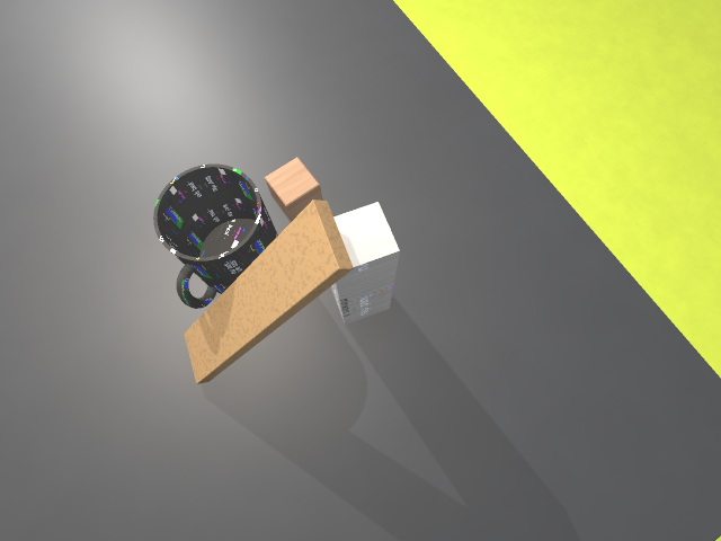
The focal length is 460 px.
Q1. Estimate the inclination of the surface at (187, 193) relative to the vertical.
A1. About 0 degrees

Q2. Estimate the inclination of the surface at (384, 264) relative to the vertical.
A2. About 0 degrees

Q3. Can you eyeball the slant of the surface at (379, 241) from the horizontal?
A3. About 0 degrees

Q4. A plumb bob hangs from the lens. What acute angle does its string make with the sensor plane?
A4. About 71 degrees

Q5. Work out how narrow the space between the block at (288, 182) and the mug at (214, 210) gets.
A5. About 0.020 metres

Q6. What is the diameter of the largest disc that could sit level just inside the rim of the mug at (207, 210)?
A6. About 0.086 metres

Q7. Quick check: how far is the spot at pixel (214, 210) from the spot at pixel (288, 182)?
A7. About 0.082 metres

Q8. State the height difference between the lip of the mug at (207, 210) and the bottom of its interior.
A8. About 0.103 metres

